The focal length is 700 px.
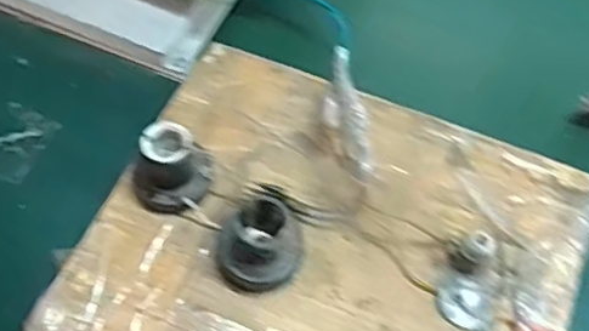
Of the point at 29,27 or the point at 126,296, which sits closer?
the point at 126,296

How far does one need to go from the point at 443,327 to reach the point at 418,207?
8.6 cm

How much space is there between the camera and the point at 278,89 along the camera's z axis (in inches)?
21.83

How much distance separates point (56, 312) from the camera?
0.451 meters

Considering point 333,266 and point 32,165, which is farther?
point 32,165

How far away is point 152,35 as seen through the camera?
1.876 ft

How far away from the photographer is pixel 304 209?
1.617 feet

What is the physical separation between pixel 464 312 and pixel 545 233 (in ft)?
0.303

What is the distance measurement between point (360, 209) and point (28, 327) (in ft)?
0.776

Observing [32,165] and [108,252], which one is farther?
[32,165]

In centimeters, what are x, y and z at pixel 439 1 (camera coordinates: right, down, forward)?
(27.7, -31.4, 134.2)

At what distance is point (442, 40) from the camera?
1.331m

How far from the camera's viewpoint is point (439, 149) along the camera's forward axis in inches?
20.88

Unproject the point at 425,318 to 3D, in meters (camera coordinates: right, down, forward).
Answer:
(0.088, 0.103, 0.468)

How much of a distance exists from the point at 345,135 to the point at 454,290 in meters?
0.135

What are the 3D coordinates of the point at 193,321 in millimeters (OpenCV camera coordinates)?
(-66, 103, 455)

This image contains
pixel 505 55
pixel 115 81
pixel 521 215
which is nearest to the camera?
pixel 521 215

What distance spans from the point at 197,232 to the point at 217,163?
57mm

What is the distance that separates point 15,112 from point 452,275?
1.172 ft

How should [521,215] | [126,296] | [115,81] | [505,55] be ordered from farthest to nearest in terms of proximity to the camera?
[505,55] → [115,81] → [521,215] → [126,296]

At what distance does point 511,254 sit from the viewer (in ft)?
1.626

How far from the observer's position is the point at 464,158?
52.9cm

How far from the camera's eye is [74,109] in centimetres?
55.4
